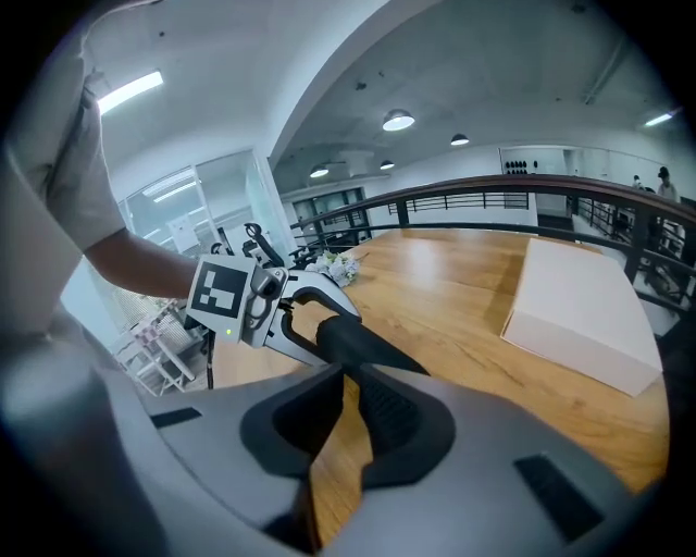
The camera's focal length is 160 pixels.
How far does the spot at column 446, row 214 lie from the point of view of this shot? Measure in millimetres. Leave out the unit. 4381
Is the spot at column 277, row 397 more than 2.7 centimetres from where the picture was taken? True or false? true
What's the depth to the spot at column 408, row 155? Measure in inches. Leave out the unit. 160.4
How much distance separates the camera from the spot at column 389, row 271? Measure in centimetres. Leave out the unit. 46.8
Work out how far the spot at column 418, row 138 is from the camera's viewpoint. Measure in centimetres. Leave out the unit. 352.2
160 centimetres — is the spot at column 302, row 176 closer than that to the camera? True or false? false
